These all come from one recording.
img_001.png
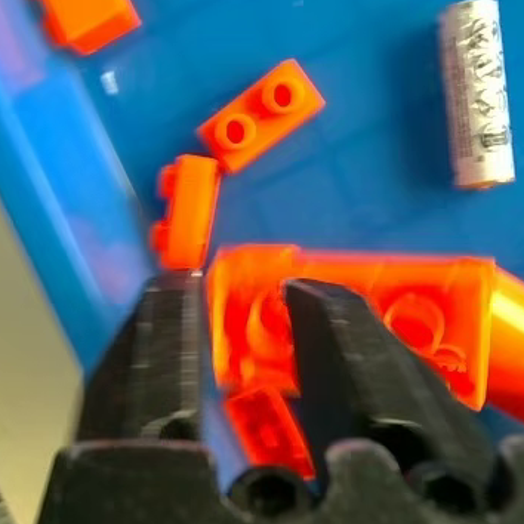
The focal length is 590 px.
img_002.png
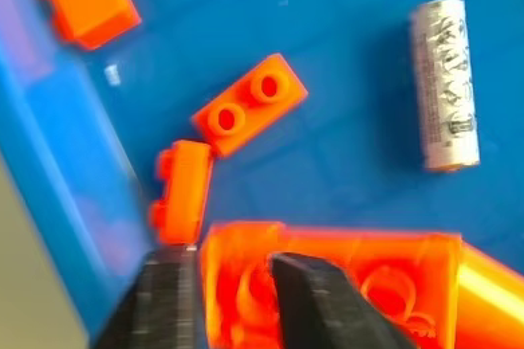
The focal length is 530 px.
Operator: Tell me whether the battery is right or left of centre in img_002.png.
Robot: right
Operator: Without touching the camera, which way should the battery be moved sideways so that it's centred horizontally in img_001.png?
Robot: left
